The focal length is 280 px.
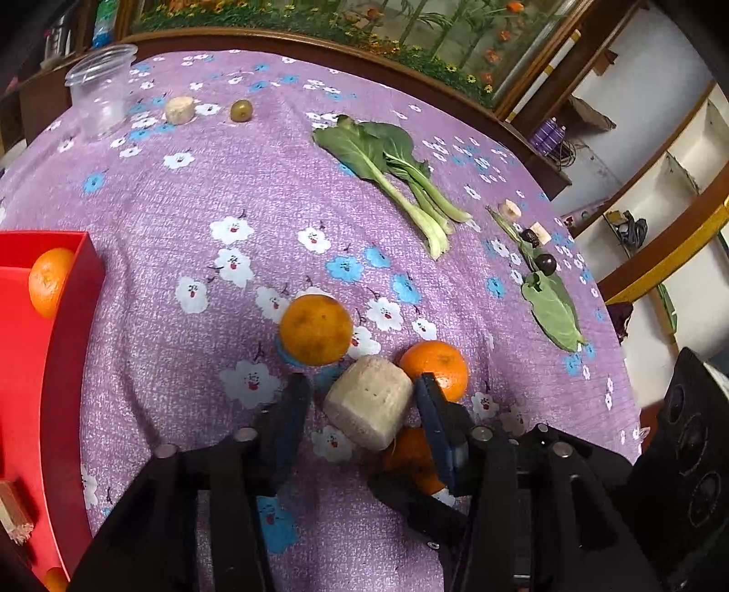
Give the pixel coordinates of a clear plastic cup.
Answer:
(100,89)

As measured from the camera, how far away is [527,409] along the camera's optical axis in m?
0.176

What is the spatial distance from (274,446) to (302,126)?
0.915 feet

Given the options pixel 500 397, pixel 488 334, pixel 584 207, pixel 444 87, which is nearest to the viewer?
pixel 500 397

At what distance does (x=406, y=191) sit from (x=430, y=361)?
0.567 ft

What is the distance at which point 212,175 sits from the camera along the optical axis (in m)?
0.164

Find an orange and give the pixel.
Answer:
(48,280)

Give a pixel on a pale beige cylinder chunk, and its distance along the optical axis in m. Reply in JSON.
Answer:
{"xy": [368, 401], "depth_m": 0.106}

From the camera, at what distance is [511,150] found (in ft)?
3.633

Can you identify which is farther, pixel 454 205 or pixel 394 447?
pixel 454 205

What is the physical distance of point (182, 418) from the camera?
3.74 inches

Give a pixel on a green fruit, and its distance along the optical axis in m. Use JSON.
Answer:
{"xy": [240, 110], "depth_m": 0.198}

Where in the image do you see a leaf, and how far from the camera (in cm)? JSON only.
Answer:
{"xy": [554, 309], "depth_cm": 24.4}

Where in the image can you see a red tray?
[50, 364]

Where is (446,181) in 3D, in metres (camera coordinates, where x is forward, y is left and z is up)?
(0.294, -0.096, 0.147)

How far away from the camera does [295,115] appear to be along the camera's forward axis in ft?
0.795

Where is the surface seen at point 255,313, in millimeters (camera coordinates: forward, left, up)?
(132, 54, -3)

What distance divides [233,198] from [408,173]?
6.57 inches

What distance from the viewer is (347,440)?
121 millimetres

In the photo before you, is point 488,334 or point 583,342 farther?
point 583,342

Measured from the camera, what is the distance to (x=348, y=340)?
12.5cm

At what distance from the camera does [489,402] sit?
0.161m

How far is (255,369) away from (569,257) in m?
0.470
